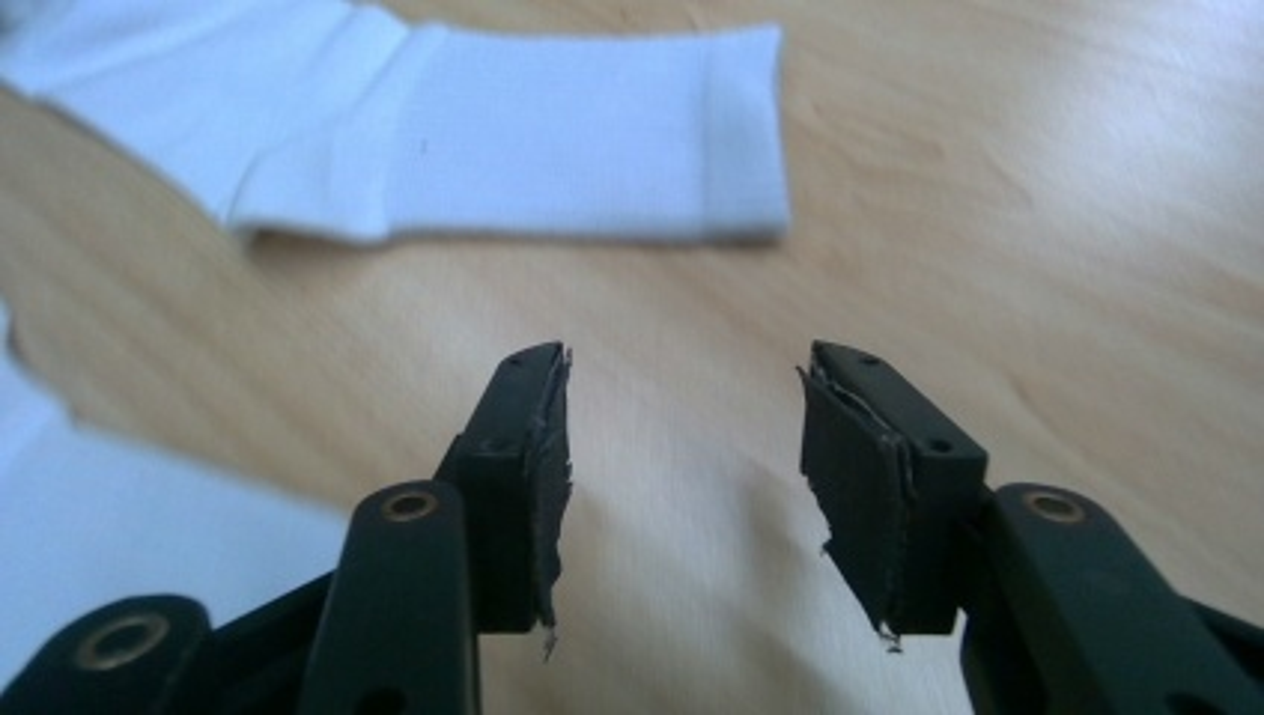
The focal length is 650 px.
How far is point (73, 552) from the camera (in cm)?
13.2
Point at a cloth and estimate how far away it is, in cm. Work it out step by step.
Location: (344, 126)
Endpoints: (81, 120), (776, 120)
Size in pixels = 776 − 81 = 695 px
True size ≈ 20.3 cm
Distance from the camera = focal length × true size ÷ size in pixels = 650 × 20.3 ÷ 695 = 19.0 cm
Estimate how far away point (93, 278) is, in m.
0.166
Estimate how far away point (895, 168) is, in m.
0.170
